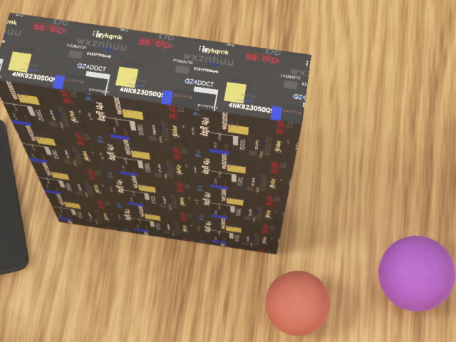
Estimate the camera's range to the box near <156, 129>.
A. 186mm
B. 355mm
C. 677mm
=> C
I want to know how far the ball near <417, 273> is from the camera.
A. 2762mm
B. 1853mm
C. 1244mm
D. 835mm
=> D
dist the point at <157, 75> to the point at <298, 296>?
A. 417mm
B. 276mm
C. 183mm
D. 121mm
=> B
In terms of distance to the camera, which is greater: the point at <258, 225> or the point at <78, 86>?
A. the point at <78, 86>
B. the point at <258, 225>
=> B
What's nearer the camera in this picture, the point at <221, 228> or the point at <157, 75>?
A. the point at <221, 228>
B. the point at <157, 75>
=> B
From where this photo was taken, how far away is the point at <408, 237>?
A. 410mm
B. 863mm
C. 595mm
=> B
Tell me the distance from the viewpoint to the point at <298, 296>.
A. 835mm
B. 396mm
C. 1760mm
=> A
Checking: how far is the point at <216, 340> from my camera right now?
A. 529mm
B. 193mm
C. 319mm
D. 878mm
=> D
